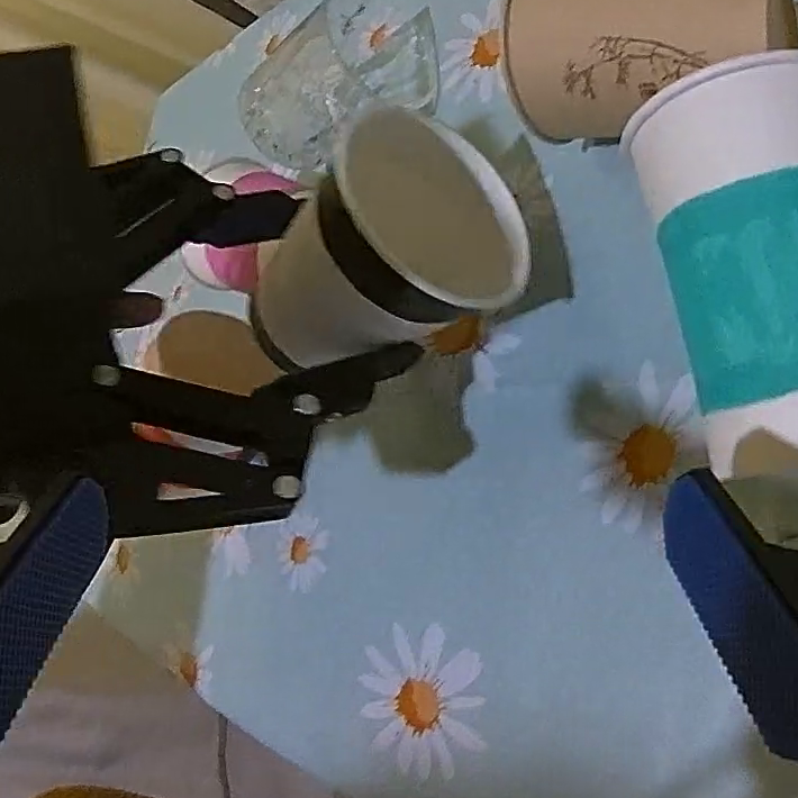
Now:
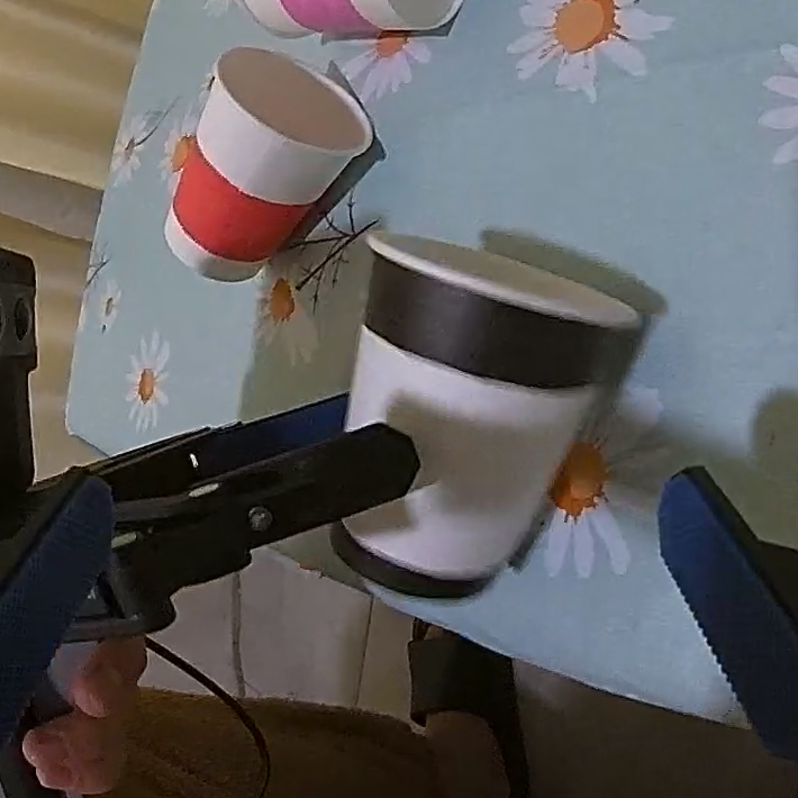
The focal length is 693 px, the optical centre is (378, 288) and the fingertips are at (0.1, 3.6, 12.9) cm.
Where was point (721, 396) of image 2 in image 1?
[522, 668]
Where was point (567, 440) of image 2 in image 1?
[408, 678]
